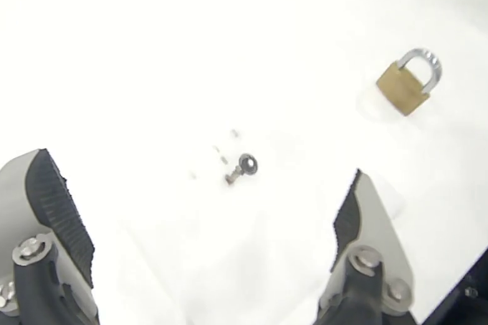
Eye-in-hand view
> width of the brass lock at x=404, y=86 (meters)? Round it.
0.05 meters or so.
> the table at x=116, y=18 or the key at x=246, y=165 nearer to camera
The key is the nearer one.
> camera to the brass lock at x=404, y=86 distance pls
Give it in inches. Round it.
I'd estimate 10 inches.
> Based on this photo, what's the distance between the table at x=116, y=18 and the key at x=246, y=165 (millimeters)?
My estimate is 232 millimeters.
